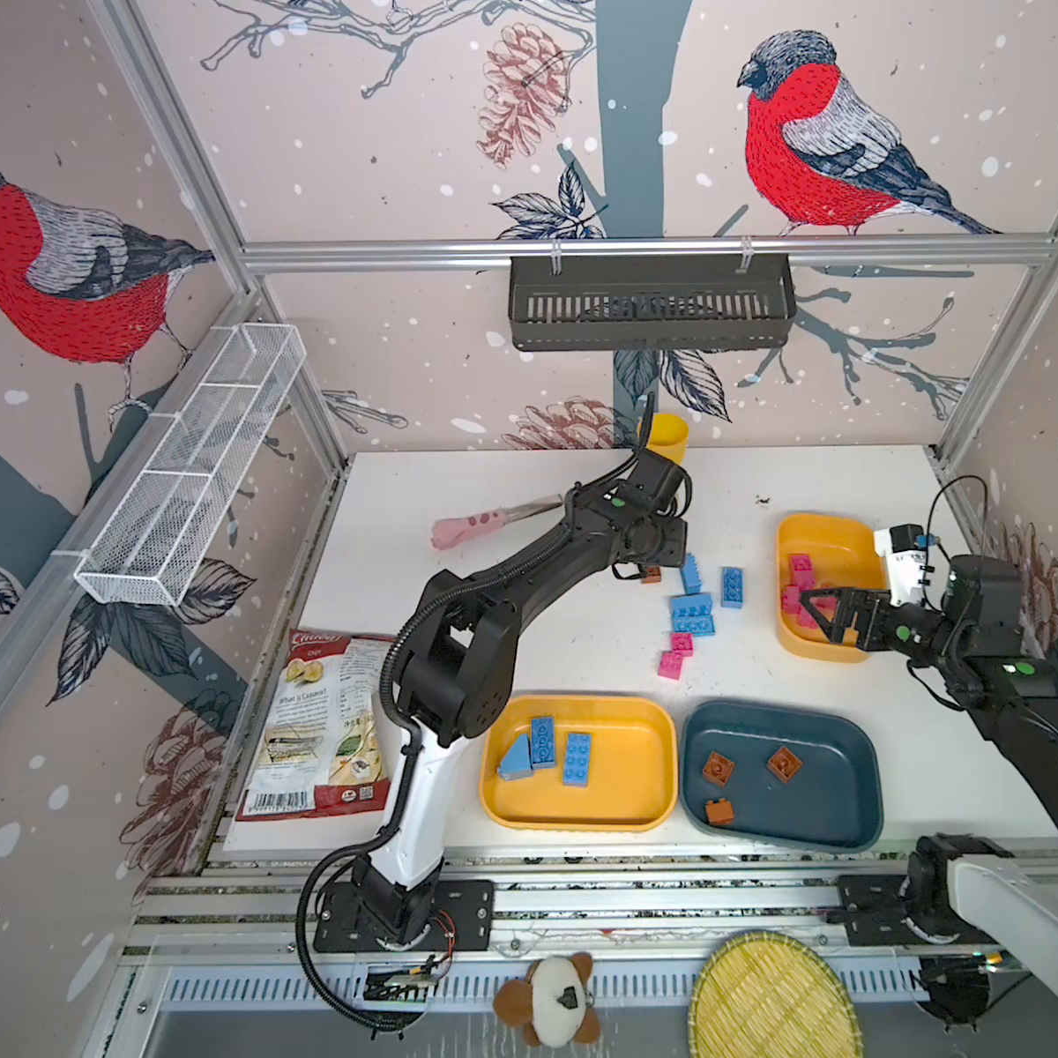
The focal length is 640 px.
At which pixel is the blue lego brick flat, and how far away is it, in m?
(577, 751), 0.861 m
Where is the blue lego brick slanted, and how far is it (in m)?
(517, 763), 0.838 m
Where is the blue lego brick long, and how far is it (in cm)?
(543, 752), 85.2 cm
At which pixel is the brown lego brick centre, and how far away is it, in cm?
(784, 763), 84.5 cm
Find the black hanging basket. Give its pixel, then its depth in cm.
(597, 308), 109.4 cm
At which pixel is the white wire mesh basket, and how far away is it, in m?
(257, 361), 0.955 m
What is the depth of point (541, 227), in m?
0.975
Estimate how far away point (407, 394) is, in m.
1.188
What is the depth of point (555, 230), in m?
0.977
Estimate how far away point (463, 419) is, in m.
1.237
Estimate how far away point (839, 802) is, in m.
0.822
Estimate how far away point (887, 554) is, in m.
0.737
